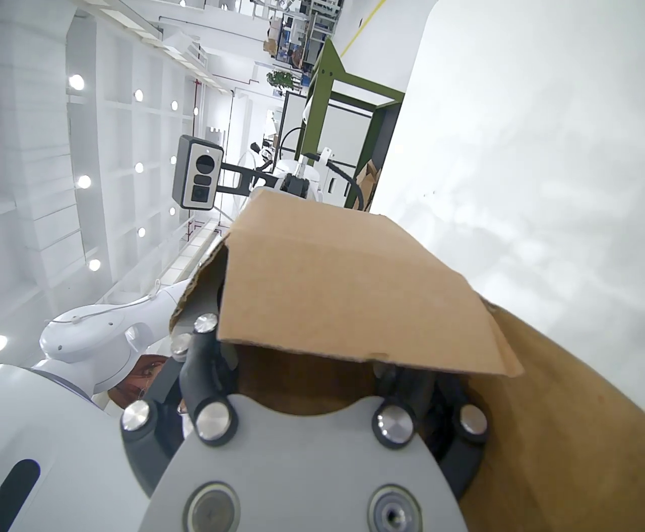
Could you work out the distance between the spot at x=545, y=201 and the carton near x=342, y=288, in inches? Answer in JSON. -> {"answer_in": 10.3}
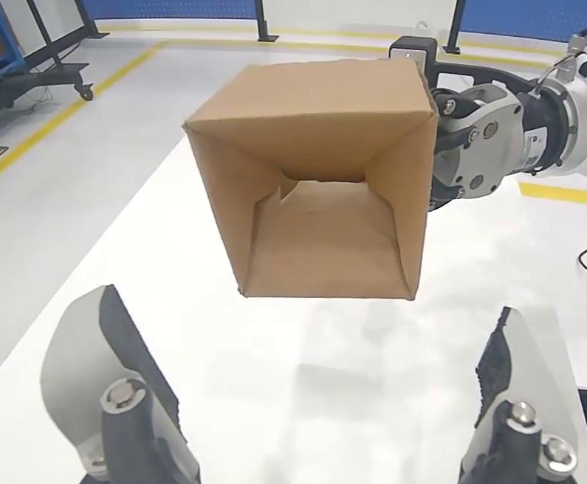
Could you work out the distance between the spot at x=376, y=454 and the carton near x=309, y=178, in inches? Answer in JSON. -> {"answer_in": 9.9}
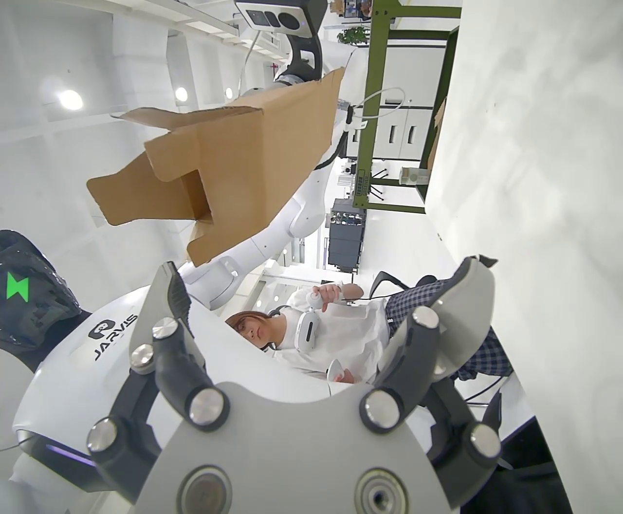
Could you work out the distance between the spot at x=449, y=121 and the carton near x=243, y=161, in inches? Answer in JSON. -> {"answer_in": 20.4}
